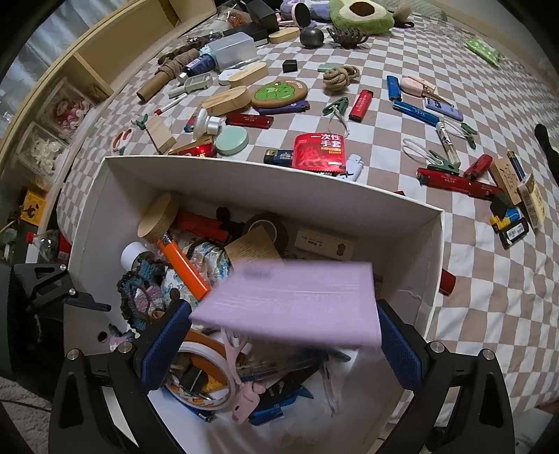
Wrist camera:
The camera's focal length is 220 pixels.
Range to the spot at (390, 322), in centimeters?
Around 8.4 cm
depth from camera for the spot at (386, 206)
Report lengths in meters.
Around 0.111 m
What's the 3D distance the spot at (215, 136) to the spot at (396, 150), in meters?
Around 0.269 m
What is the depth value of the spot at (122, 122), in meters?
Around 0.374 m
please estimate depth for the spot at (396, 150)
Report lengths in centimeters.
Around 24.0 cm
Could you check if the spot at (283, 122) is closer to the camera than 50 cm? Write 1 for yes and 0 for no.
1
